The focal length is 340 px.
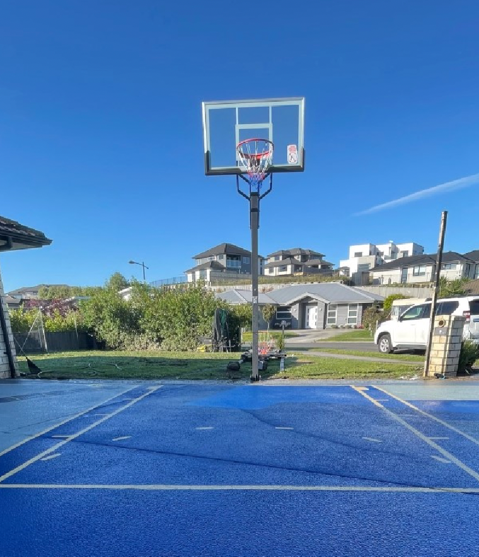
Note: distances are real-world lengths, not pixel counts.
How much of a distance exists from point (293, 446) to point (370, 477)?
102 cm

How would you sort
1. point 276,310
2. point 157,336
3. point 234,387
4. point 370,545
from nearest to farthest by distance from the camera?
point 370,545 < point 234,387 < point 157,336 < point 276,310

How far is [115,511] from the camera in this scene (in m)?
2.90

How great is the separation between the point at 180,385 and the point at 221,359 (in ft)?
15.4

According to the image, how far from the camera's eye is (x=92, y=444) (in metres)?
4.39

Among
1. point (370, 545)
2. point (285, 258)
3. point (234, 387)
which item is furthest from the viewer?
point (285, 258)

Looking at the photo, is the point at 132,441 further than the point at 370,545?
Yes

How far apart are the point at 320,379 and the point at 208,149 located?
6336 millimetres

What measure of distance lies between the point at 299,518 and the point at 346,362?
859 centimetres

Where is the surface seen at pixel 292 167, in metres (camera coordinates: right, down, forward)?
(1.28, -2.68, 8.27)

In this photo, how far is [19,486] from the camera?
132 inches

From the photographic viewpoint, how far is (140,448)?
4.24m

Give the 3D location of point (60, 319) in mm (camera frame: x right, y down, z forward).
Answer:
(-10750, 2484, 20516)

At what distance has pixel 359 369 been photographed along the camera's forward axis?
9531mm

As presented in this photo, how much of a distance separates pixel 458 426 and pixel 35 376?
381 inches

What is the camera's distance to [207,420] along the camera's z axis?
17.4 ft

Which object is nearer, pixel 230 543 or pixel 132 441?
pixel 230 543

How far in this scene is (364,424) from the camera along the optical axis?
500cm

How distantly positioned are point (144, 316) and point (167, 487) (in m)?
16.0

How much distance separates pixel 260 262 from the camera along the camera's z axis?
74000mm

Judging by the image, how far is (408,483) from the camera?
333cm

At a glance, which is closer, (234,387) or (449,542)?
(449,542)

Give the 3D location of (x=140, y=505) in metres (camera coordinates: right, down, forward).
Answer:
(-0.86, 1.98, 2.98)
